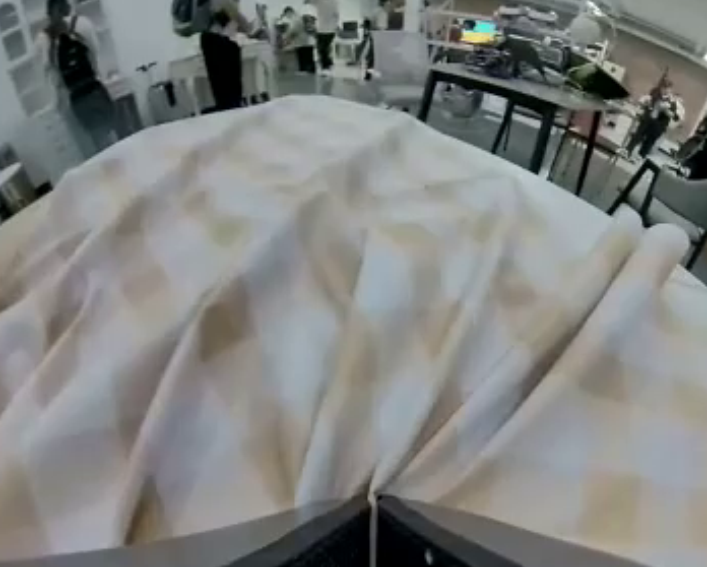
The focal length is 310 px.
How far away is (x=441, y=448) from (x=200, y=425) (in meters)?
0.111

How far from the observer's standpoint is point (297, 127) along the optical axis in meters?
0.396

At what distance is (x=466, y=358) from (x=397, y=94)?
244.4 cm

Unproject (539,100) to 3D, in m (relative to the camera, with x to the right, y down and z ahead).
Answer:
(0.600, -0.652, 0.898)

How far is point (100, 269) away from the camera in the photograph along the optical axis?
0.203 meters

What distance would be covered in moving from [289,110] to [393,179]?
0.879 feet

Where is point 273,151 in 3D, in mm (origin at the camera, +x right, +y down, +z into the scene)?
(-88, -147, 335)

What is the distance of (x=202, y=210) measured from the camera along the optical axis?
0.825 ft

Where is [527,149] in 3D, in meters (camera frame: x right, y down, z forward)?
(1.489, -1.255, 2.466)

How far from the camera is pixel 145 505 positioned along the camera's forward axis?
0.100m

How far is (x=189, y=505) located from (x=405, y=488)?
0.098m

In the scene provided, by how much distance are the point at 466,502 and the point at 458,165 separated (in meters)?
0.315

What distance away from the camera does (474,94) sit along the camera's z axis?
2822 mm

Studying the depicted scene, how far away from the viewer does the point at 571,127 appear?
69.76 inches

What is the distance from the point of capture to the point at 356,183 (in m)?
0.278

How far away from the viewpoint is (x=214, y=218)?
0.790 ft

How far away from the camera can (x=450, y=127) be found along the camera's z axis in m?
2.745

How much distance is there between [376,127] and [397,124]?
2.9 centimetres
